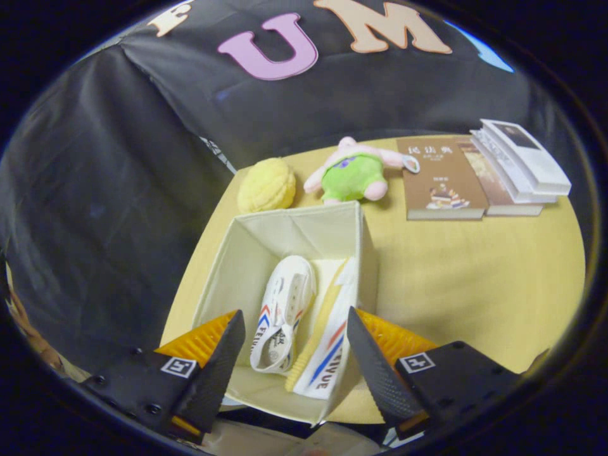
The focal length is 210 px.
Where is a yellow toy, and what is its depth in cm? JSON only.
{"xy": [266, 192], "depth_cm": 47.3}
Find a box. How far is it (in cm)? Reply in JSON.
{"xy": [320, 233], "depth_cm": 29.4}
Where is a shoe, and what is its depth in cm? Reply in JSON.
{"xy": [289, 296], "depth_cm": 30.3}
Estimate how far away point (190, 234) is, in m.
0.726
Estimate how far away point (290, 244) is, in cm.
34.5
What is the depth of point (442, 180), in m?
0.333
